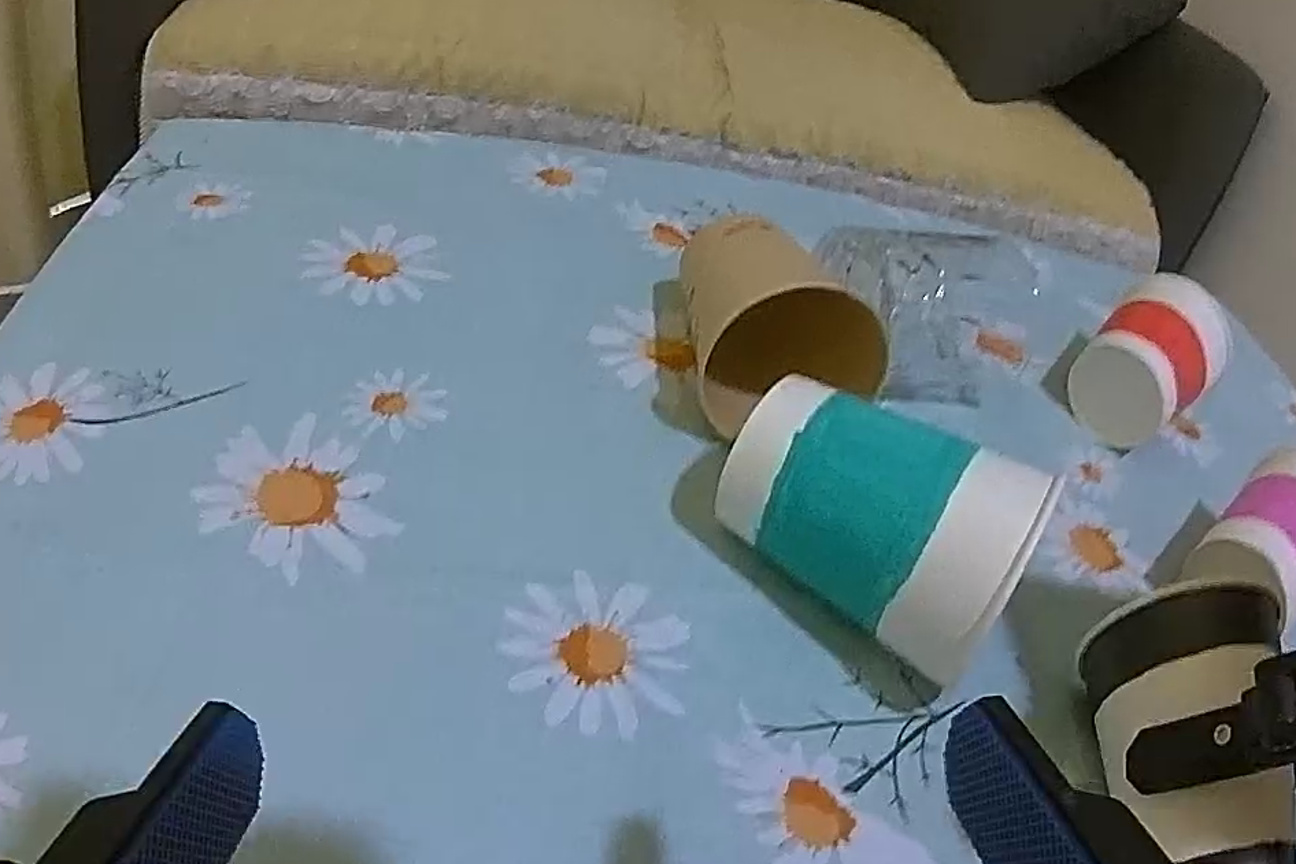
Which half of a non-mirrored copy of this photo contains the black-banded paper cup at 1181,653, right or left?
right
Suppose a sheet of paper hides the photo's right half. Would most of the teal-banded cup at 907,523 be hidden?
yes
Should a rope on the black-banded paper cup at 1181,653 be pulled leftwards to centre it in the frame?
yes
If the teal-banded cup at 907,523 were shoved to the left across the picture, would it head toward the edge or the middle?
the middle
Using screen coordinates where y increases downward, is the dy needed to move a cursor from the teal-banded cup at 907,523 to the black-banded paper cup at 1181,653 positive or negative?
positive
